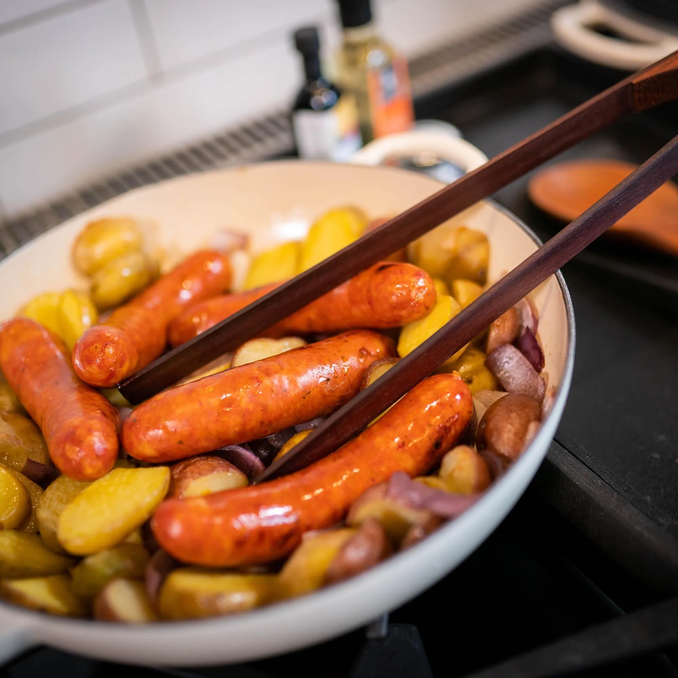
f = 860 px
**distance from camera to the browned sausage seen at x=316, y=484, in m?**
About 0.326 m.

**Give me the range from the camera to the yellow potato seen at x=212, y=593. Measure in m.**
The depth is 0.298 m.

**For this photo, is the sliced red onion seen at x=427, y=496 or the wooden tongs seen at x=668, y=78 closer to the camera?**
The sliced red onion sits closer.

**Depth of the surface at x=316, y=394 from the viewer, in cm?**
About 37.0 cm from the camera.

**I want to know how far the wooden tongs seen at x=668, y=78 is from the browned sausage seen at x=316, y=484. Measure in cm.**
About 23.9 cm.

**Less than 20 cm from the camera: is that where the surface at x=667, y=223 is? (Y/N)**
N

